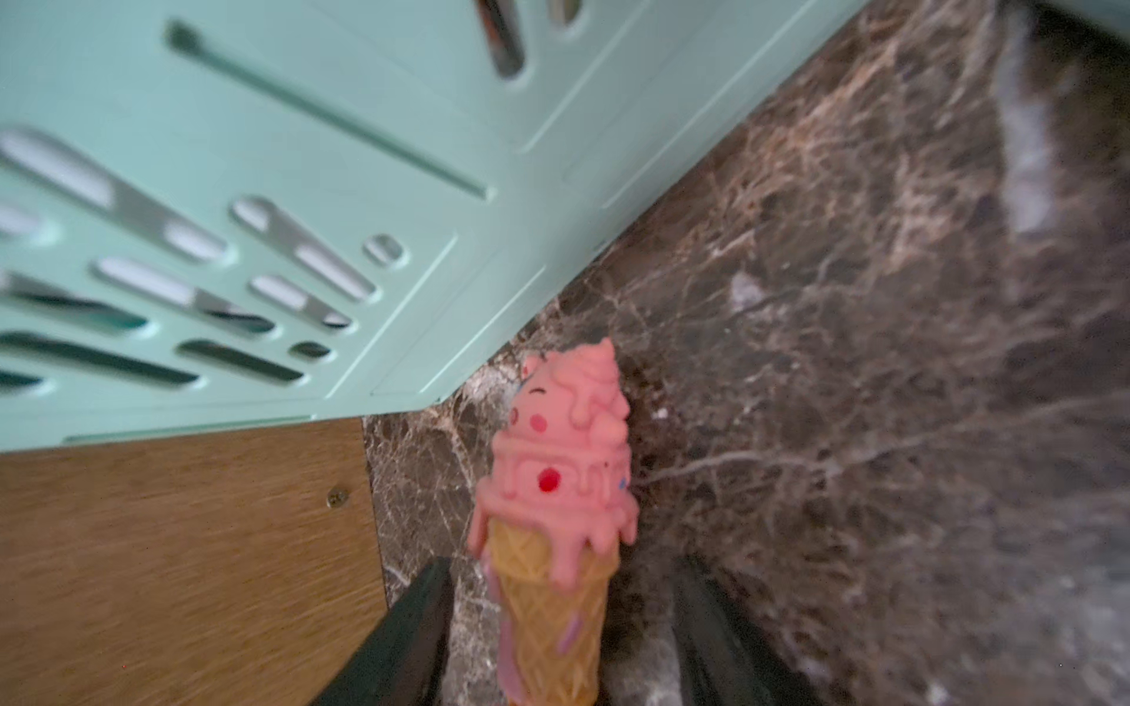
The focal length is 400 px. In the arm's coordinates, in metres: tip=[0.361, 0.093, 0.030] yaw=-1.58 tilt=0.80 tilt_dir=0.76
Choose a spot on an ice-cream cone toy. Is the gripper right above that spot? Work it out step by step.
Ice-cream cone toy: at (549, 490)
Spot straight below the gripper: (563, 580)
Error right in the picture: about 0.007 m (measured parallel to the ground, though from here the point appears left of the landing spot)
Error up in the picture: about 0.023 m
Picture right, in the arm's axes = (cos(yaw), sin(yaw)) = (cos(-1.58), sin(-1.58)) = (-0.009, -1.000)
Picture up, in the arm's axes = (-sin(yaw), cos(yaw)) = (1.000, -0.009)
Move = error right * picture right + error up * picture up = 0.007 * (-0.009, -1.000) + 0.023 * (1.000, -0.009) = (0.023, -0.007) m
New position = tip + move = (0.361, 0.093) + (0.023, -0.007) = (0.384, 0.086) m
Length of the move = sqrt(0.023^2 + (-0.007)^2) = 0.024 m
Lined up (within 0.02 m)? 0.024 >= 0.02, so no
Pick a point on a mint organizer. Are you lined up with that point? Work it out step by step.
Mint organizer: at (273, 215)
Spot straight below the gripper: (563, 580)
Error right in the picture: about -0.010 m
Error up in the picture: about 0.067 m
Picture right, in the arm's axes = (cos(yaw), sin(yaw)) = (cos(-1.58), sin(-1.58)) = (-0.009, -1.000)
Picture up, in the arm's axes = (-sin(yaw), cos(yaw)) = (1.000, -0.009)
Move = error right * picture right + error up * picture up = -0.010 * (-0.009, -1.000) + 0.067 * (1.000, -0.009) = (0.067, 0.009) m
New position = tip + move = (0.361, 0.093) + (0.067, 0.009) = (0.428, 0.102) m
Length of the move = sqrt(0.067^2 + 0.009^2) = 0.068 m
Lined up (within 0.02 m)? 0.068 >= 0.02, so no
